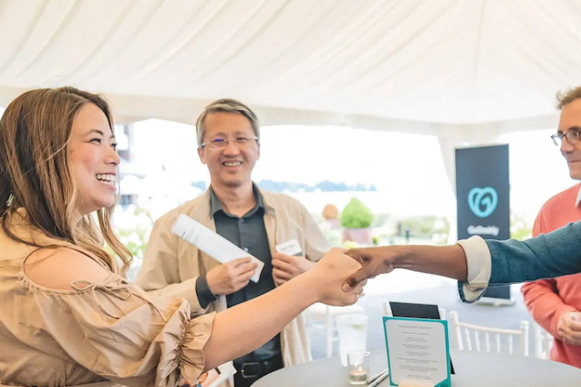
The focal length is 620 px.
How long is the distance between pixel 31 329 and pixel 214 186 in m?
1.07

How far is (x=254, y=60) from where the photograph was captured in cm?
600

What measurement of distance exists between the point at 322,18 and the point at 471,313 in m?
4.84

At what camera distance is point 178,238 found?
2.19 metres

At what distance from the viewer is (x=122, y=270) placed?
4.90 ft

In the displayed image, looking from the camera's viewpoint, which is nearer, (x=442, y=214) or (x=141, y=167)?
(x=141, y=167)

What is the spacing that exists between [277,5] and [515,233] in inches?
255

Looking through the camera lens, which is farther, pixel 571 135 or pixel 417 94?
pixel 417 94

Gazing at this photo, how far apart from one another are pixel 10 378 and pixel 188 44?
4.40 m

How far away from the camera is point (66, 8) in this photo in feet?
14.9

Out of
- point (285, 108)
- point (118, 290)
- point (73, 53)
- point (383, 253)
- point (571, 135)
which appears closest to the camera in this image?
point (118, 290)

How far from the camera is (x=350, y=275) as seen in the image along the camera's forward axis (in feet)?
5.38

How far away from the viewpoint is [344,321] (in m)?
1.76

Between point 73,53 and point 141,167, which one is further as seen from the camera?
point 141,167

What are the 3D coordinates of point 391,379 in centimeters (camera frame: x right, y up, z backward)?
(26, -48, -155)

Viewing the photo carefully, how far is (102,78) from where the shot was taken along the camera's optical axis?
5.80 metres

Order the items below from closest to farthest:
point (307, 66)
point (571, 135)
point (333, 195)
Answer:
point (571, 135) → point (307, 66) → point (333, 195)

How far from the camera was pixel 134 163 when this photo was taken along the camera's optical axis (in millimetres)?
7269

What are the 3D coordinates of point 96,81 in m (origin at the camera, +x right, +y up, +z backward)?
(-1.71, 0.98, -5.84)

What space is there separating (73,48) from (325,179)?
5606 millimetres

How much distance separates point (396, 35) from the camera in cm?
624

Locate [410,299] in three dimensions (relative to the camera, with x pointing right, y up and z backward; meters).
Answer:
(1.84, -1.62, -9.17)

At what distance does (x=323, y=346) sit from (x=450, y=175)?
401 cm
